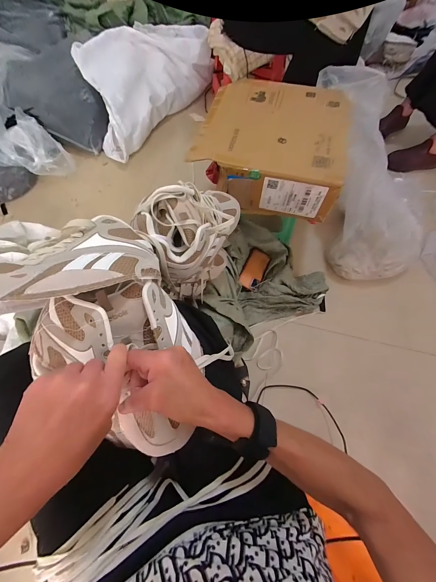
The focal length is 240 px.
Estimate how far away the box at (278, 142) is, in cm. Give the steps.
Endpoints: (186, 155), (347, 154)
Physical span: about 46.0 cm
Span in pixels = sqrt((347 - 186)^2 + (155 - 154)^2) = 161 px
Depth = focal length * physical span / span in pixels = 240 * 46.0 / 161 = 68.6 cm
